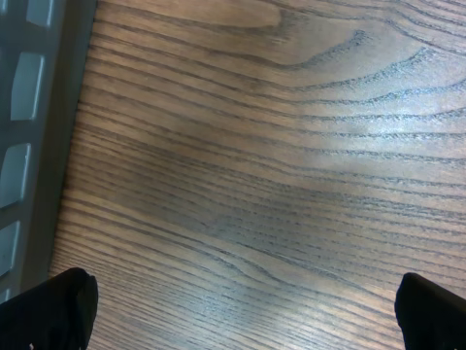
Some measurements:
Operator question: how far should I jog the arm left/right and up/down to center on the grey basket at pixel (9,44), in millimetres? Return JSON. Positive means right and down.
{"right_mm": -77, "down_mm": -66}

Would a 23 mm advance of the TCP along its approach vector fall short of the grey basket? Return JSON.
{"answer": true}

